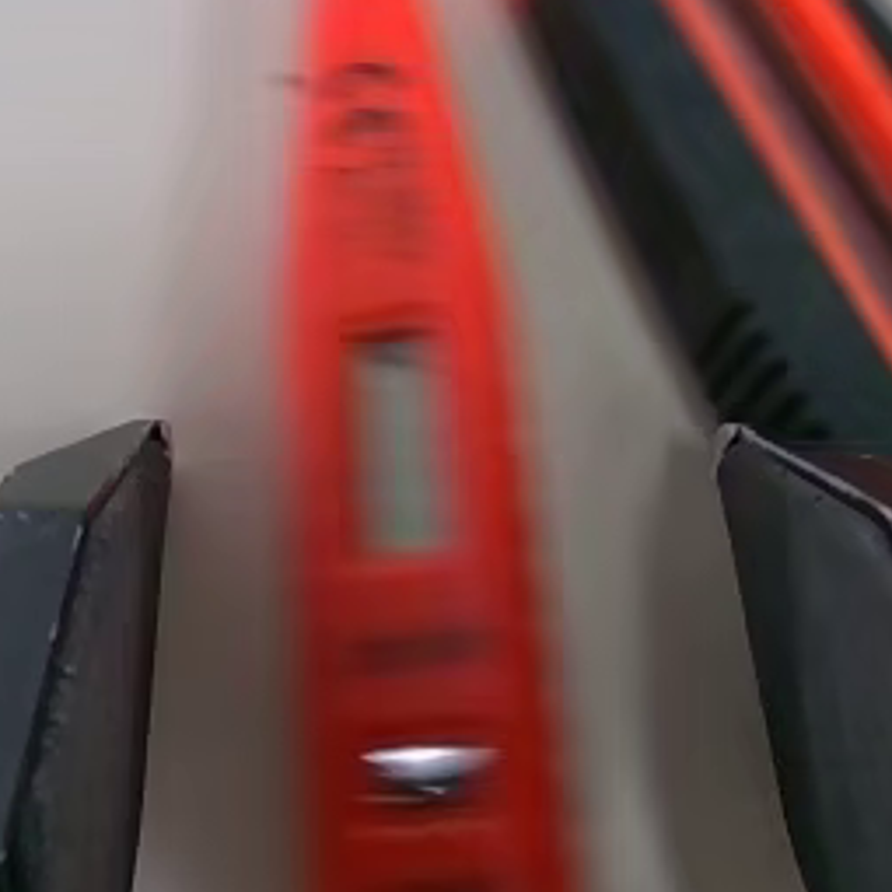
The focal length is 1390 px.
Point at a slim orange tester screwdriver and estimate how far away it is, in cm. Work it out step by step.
Position in the image: (393, 575)
Edge pixels: (288, 516), (524, 488)
Apparent size = sqrt((524 - 288)^2 + (516 - 488)^2) = 238 px
Real size ≈ 1.6 cm
Distance from the camera = focal length * real size / apparent size = 1390 * 1.6 / 238 = 9.3 cm
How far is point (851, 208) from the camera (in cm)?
11.3
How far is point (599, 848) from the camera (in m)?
0.094
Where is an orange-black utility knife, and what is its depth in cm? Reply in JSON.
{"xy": [795, 260], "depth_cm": 10.3}
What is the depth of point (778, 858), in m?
0.096
